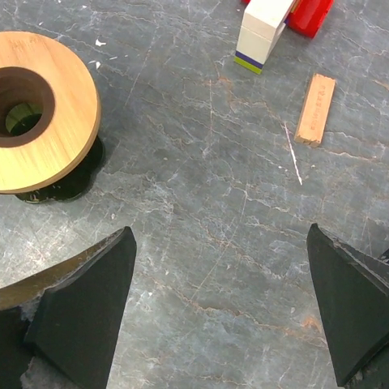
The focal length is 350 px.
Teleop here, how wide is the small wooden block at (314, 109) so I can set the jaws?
2.7 centimetres
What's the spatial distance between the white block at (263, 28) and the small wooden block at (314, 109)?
9.6 centimetres
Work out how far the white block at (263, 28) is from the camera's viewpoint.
30.7 centimetres
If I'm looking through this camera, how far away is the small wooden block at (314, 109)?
35.7 centimetres
